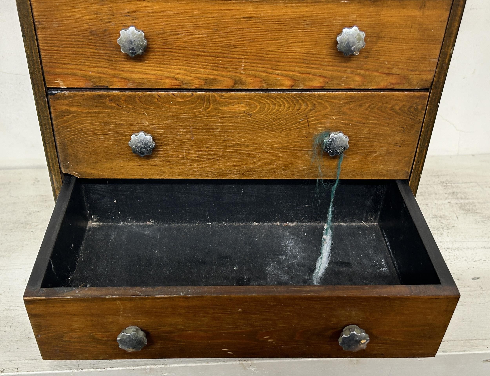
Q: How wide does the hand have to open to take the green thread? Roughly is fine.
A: 0.01 m
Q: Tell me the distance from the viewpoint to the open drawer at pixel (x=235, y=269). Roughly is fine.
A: 0.75 m
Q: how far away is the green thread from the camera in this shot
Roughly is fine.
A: 0.80 m
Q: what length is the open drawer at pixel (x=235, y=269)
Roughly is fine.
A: 0.41 m
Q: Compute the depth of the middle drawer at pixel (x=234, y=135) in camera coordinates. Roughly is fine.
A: 0.71 m
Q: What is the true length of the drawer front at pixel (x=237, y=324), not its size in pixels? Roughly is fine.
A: 0.35 m
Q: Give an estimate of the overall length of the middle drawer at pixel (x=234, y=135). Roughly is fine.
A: 0.35 m
